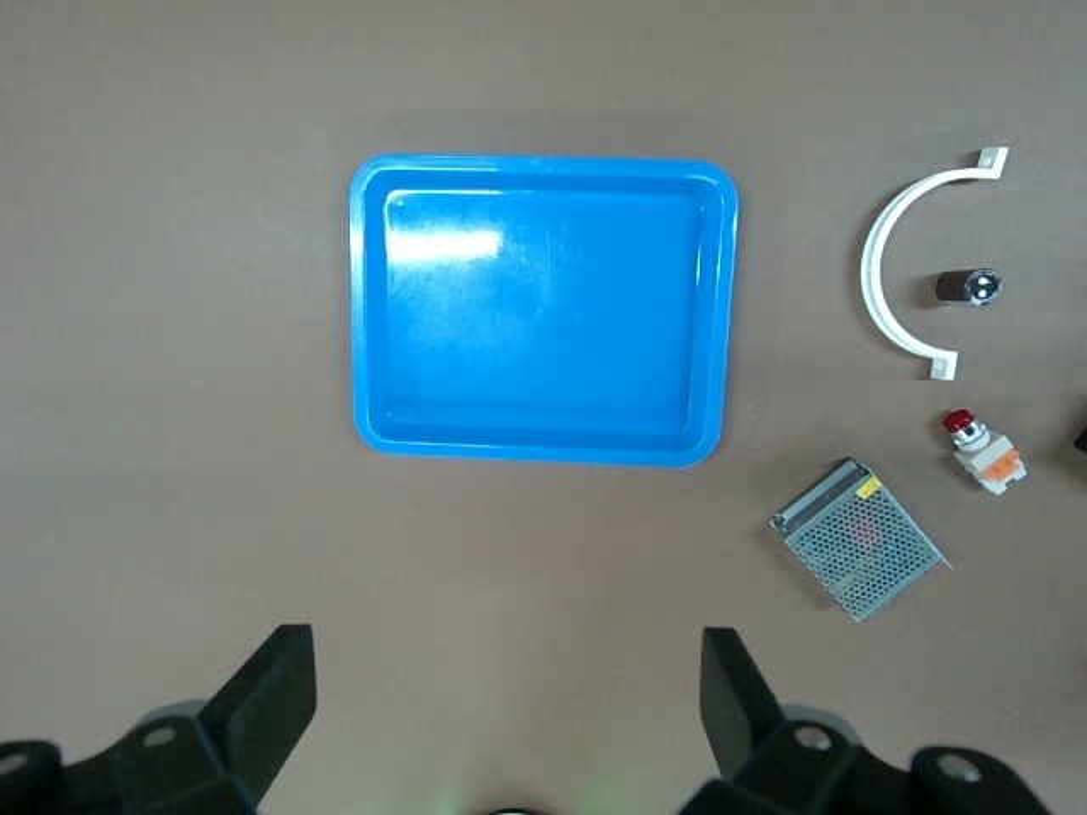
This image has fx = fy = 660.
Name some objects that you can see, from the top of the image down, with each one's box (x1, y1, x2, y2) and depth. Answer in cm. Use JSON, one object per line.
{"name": "white curved handle", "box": [859, 148, 1009, 380], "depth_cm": 54.8}
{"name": "blue plastic tray", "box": [350, 156, 739, 465], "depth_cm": 60.5}
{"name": "black cylinder", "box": [936, 268, 1002, 306], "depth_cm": 54.0}
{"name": "metal power supply", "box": [769, 458, 946, 621], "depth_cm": 59.4}

